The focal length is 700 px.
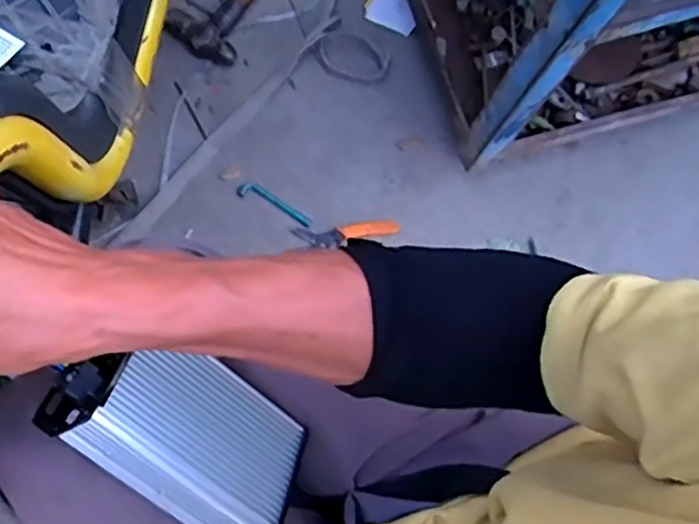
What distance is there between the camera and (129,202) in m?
0.924

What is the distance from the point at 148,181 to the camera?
96.6cm

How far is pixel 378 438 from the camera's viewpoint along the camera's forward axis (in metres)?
0.519

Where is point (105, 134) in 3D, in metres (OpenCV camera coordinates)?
(-0.242, -0.126, 0.656)

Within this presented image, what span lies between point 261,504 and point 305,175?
614 mm

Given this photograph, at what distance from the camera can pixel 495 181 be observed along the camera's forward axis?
1037mm

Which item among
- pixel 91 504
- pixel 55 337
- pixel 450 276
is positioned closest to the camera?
pixel 55 337

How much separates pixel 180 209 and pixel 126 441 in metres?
0.592

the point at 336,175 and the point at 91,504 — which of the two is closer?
the point at 91,504

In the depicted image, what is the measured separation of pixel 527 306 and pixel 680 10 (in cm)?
43.4

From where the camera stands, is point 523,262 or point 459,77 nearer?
point 523,262

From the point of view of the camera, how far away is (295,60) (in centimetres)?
102.7

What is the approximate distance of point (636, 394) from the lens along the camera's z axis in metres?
0.327

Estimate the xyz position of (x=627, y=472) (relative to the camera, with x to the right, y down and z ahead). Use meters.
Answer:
(0.135, 0.105, 0.378)

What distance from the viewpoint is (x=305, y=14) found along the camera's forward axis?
1.041m

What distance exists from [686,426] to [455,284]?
12.6 centimetres

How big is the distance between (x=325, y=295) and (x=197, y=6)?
0.831 m

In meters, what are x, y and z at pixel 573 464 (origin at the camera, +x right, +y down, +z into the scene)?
(0.131, 0.122, 0.449)

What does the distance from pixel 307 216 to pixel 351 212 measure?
0.063m

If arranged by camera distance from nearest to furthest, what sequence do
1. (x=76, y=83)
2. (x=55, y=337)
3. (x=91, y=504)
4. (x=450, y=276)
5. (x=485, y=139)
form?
(x=55, y=337) < (x=450, y=276) < (x=91, y=504) < (x=76, y=83) < (x=485, y=139)

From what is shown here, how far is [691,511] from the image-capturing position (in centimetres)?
30.2

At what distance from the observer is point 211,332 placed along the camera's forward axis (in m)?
0.326
